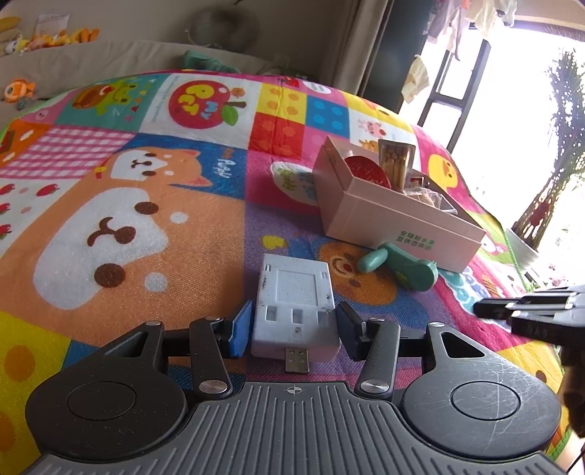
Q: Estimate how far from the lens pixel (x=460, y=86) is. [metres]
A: It's roughly 2.289 metres from the lens.
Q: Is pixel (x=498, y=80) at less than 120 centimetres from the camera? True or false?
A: False.
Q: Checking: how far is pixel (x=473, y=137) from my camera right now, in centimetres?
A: Estimated at 221.7 centimetres.
